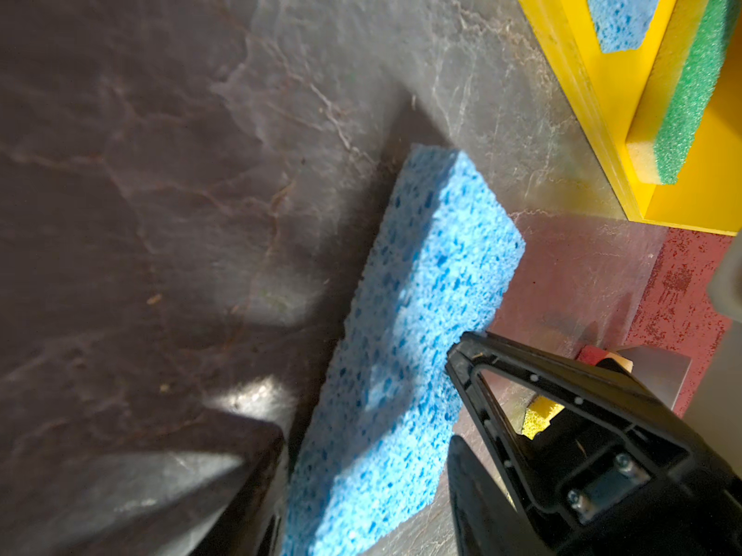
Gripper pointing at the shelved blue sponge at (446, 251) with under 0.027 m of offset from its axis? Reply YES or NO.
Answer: NO.
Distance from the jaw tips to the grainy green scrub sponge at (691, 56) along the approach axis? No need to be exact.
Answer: 0.15 m.
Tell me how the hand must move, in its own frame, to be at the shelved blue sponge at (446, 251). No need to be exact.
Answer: 0.02 m right; 0.05 m up; 0.03 m forward.
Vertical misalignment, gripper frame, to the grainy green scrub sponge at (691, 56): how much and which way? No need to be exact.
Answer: 0.11 m up.
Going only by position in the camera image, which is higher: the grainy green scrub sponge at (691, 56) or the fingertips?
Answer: The grainy green scrub sponge at (691, 56).
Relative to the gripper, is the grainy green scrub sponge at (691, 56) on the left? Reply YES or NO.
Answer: NO.
